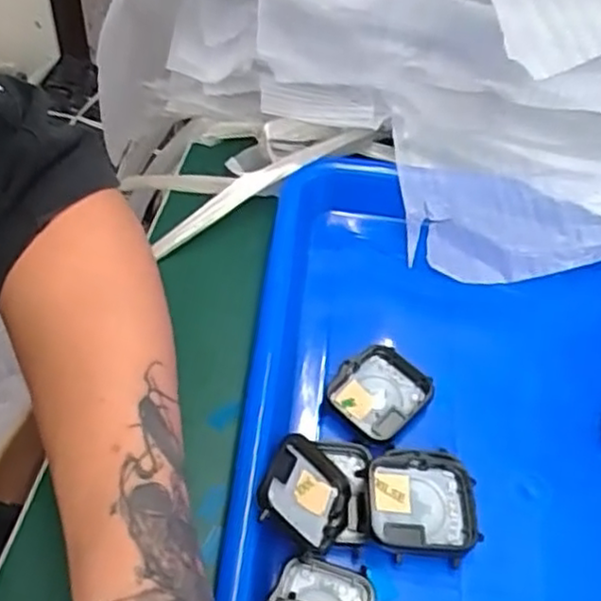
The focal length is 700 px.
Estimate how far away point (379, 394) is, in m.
0.317
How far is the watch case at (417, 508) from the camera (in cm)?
28.6
